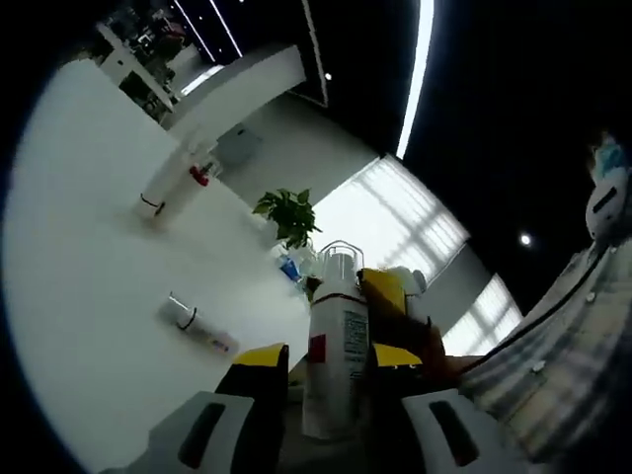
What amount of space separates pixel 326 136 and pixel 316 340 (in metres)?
3.314

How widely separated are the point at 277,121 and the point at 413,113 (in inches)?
90.94

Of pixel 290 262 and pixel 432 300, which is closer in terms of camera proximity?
pixel 290 262

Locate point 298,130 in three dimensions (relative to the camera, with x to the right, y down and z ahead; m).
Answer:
(-0.427, -1.898, 2.935)

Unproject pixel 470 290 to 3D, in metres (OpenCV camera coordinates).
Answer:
(1.999, 0.568, 2.331)

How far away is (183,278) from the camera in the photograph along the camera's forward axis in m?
0.277

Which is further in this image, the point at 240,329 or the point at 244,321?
the point at 244,321

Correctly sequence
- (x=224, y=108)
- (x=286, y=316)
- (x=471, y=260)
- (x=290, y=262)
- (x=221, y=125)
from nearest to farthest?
(x=286, y=316), (x=290, y=262), (x=224, y=108), (x=221, y=125), (x=471, y=260)

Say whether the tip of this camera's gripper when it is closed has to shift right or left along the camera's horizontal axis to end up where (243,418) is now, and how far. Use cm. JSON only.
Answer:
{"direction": "left", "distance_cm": 2.4}

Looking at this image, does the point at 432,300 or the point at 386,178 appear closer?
the point at 432,300

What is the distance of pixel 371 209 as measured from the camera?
2.658 metres

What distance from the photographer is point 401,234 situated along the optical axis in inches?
101.11

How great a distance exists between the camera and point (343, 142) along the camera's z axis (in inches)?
112.43

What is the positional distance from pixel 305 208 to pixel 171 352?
1095 mm

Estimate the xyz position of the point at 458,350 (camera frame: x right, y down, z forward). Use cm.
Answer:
(182.3, 137.4, 218.5)

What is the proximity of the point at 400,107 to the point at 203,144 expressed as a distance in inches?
107.76

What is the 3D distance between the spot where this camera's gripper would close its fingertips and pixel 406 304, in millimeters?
73

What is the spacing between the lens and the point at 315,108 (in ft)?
9.918

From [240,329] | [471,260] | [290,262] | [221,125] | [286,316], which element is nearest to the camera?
[240,329]

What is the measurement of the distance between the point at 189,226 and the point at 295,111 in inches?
138.99

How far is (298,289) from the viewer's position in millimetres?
1003

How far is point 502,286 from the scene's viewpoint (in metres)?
2.284

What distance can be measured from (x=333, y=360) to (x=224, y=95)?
9.550 ft

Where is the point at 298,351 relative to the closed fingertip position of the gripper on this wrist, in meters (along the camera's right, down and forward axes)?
(-0.063, 0.198, 0.343)

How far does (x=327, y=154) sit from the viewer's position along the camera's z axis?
2828 mm

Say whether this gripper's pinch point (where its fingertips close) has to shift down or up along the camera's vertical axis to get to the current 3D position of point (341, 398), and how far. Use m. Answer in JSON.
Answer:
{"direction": "down", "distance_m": 0.018}

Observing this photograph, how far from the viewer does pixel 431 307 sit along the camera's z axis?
2.350 m
